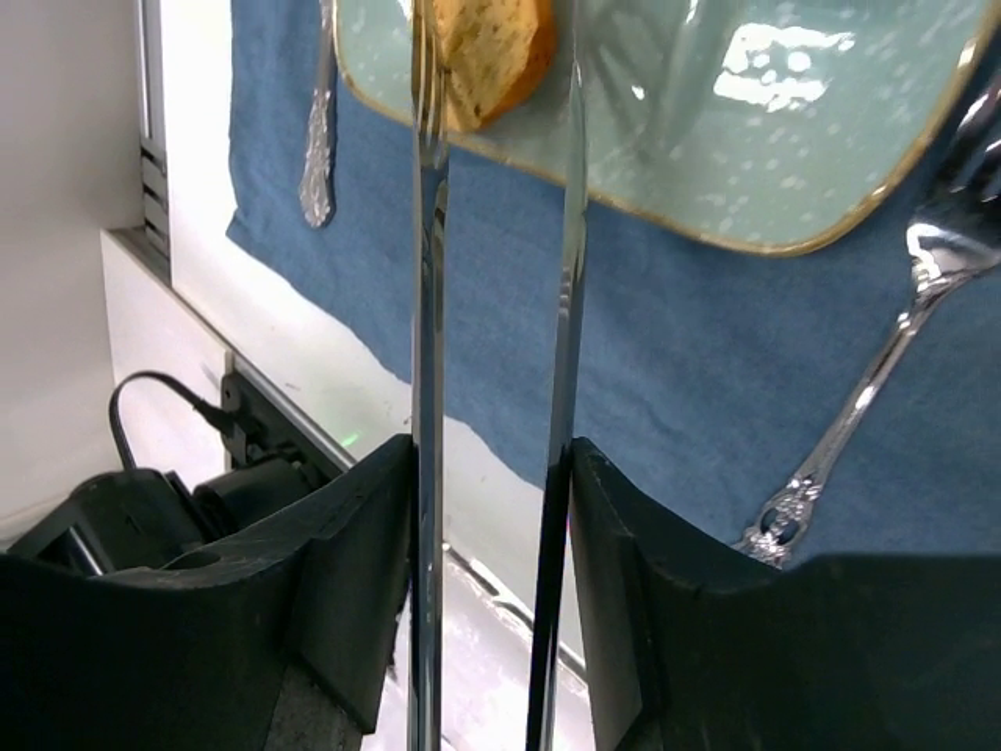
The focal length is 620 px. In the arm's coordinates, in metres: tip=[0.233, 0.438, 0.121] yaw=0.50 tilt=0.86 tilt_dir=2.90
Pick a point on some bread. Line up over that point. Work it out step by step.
Bread: at (498, 43)
Spot straight below the gripper: (664, 363)
Offset right in the image ≈ -0.045 m
Offset up in the image ≈ 0.100 m
Image right, in the arm's axes = (cos(yaw), sin(yaw)) = (cos(0.50), sin(0.50)) = (0.878, 0.479)
Image up, in the arm's axes = (-sin(yaw), cos(yaw)) = (-0.479, 0.878)
Move = offset right × image right + offset up × image up = -0.045 × (0.878, 0.479) + 0.100 × (-0.479, 0.878) = (-0.087, 0.066) m
Goal = tip + move = (0.233, 0.438) + (-0.087, 0.066) = (0.146, 0.504) m
Length of the move = √((-0.087)² + 0.066²) = 0.109 m
Lined up to begin with (within 0.02 m)? 0.109 ≥ 0.02, so no
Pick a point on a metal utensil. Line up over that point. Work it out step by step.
Metal utensil: at (954, 230)
Spot straight below the gripper: (664, 363)
Offset right in the image ≈ 0.074 m
Offset up in the image ≈ 0.051 m
Image right, in the arm's axes = (cos(yaw), sin(yaw)) = (cos(0.50), sin(0.50)) = (0.878, 0.479)
Image up, in the arm's axes = (-sin(yaw), cos(yaw)) = (-0.479, 0.878)
Move = offset right × image right + offset up × image up = 0.074 × (0.878, 0.479) + 0.051 × (-0.479, 0.878) = (0.041, 0.080) m
Goal = tip + move = (0.233, 0.438) + (0.041, 0.080) = (0.274, 0.518) m
Length of the move = √(0.041² + 0.080²) = 0.090 m
Lined up to begin with (within 0.02 m)? 0.090 ≥ 0.02, so no
